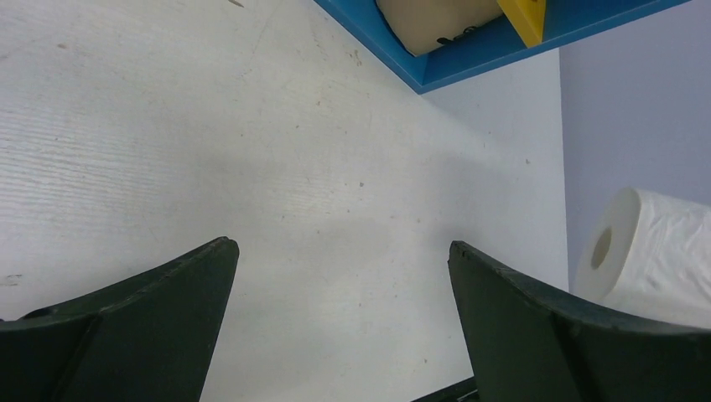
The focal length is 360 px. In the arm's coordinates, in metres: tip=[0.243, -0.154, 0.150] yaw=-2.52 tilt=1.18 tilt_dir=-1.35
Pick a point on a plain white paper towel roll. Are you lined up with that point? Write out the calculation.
Plain white paper towel roll: at (643, 276)
Going straight down, the gripper lands at: (207, 248)
Offset right in the image ≈ 0.211 m
Offset up in the image ≈ -0.017 m
Image right, in the arm's axes = (cos(yaw), sin(yaw)) = (cos(-2.52), sin(-2.52)) = (-0.813, -0.582)
Image up, in the arm's axes = (-sin(yaw), cos(yaw)) = (0.582, -0.813)
Move = offset right × image right + offset up × image up = 0.211 × (-0.813, -0.582) + (-0.017) × (0.582, -0.813) = (-0.181, -0.109) m
New position = tip + move = (0.243, -0.154) + (-0.181, -0.109) = (0.062, -0.263) m
Distance to move = √((-0.181)² + (-0.109)²) = 0.211 m
Lined up (within 0.02 m)? 0.211 ≥ 0.02, so no
